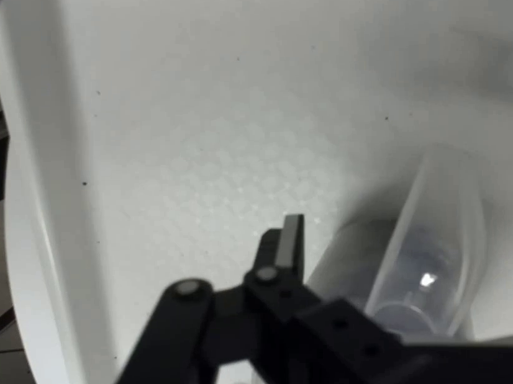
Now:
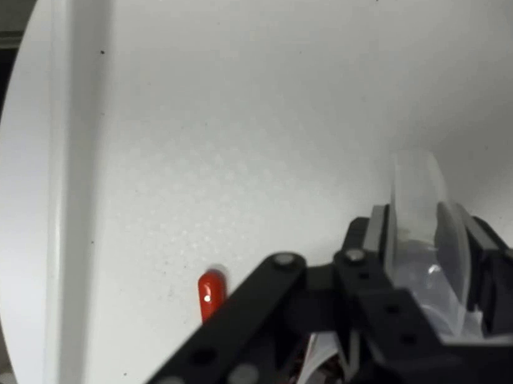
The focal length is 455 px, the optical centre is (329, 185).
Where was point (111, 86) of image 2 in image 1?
[101, 215]
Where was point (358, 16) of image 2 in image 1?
[365, 135]
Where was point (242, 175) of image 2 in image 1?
hidden
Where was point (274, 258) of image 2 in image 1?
on the gripper
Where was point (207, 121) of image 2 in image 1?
[208, 249]
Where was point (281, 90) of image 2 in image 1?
[283, 217]
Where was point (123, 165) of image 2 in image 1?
[129, 289]
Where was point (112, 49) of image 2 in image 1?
[94, 179]
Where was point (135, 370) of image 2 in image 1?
out of view
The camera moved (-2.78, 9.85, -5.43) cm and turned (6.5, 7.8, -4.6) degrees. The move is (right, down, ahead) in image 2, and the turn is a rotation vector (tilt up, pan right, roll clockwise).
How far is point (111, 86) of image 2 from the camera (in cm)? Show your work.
In image 1: (101, 215)
Lens distortion: small
With the camera's turn undone = (101, 215) rotated by (-6.5, -7.8, 4.6) degrees = (10, 249)
Shift in y = 249 − 86 = 163 px
Pixels from centre = 249 − 185 = 64 px
Depth = (focal length × move down − pixels from centre × move ahead) ÷ shift = (455 × 9.85 − 64 × (-5.43)) ÷ 163 = (4481.75 − (-347.52)) ÷ 163 = 4829.27 ÷ 163 = 29.6 cm
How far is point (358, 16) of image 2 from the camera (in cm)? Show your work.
In image 1: (365, 135)
Lens distortion: small
With the camera's turn undone = (365, 135) rotated by (-6.5, -7.8, 4.6) degrees = (305, 187)
Shift in y = 187 − 16 = 171 px
Pixels from centre = 187 − 185 = 2 px
Depth = (focal length × move down − pixels from centre × move ahead) ÷ shift = (455 × 9.85 − 2 × (-5.43)) ÷ 171 = (4481.75 − (-10.86)) ÷ 171 = 4492.61 ÷ 171 = 26.3 cm
